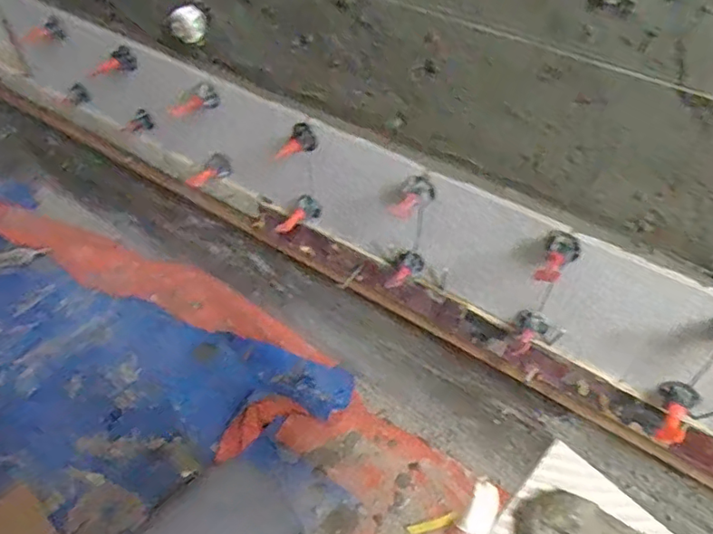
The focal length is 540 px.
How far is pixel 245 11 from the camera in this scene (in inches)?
22.29

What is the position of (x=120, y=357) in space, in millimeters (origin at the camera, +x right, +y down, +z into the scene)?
(-424, 165, 997)

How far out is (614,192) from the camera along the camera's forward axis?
445 millimetres

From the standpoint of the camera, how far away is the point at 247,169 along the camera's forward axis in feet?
2.415

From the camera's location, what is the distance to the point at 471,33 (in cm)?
43.5

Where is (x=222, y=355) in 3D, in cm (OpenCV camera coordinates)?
(-25.2, 16.7, 103.3)

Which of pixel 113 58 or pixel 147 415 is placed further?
pixel 147 415

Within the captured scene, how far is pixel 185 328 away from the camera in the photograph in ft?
3.470

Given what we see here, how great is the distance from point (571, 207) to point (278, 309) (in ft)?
2.074

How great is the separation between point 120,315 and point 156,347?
3.91 inches

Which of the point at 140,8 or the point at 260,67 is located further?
the point at 140,8

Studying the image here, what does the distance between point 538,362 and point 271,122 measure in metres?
0.430

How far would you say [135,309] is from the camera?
1055mm

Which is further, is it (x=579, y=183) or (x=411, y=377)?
(x=411, y=377)

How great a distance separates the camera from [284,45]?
57.8 cm

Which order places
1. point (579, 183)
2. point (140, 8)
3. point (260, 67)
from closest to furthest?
1. point (579, 183)
2. point (260, 67)
3. point (140, 8)

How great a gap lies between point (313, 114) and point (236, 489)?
405 millimetres

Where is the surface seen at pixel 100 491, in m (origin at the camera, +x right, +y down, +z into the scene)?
(-0.398, 0.350, 0.859)

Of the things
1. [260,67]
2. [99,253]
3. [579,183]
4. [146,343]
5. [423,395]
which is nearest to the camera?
[579,183]

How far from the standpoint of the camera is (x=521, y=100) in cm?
44.4

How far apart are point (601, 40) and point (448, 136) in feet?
0.537

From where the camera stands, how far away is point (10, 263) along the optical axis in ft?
3.602

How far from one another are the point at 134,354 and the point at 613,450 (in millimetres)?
800
